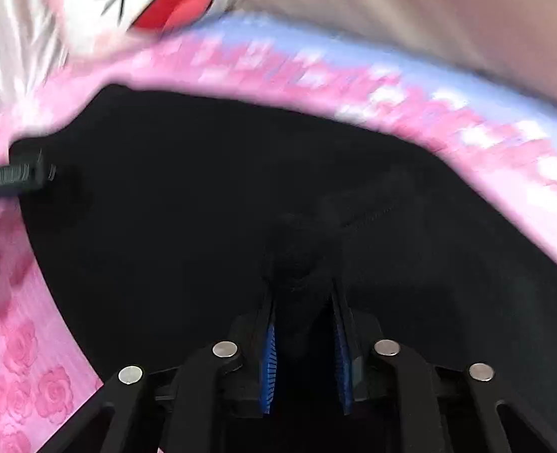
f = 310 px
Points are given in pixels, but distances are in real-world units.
Between pixel x=261, y=374 and pixel x=120, y=277, the distance is 13.3 centimetres.
When pixel x=261, y=374 and pixel x=189, y=195 are compared by distance to the camera, the closer is pixel x=261, y=374.
From the camera's viewpoint, the farther of pixel x=120, y=277 and pixel x=61, y=217 is pixel x=61, y=217.
